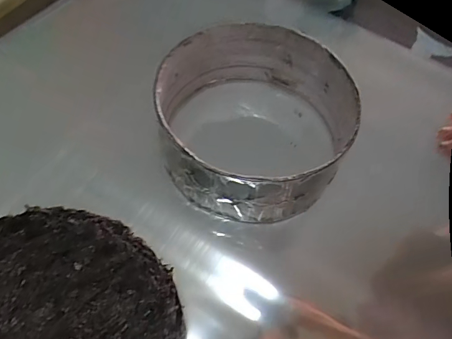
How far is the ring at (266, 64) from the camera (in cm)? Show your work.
Edges: (154, 110), (361, 110)
Real size ≈ 22.8 cm
Apparent size = 361 - 154 = 207 px
Focal length ≈ 390 px
Depth = focal length × real size / apparent size = 390 × 22.8 / 207 = 43.0 cm
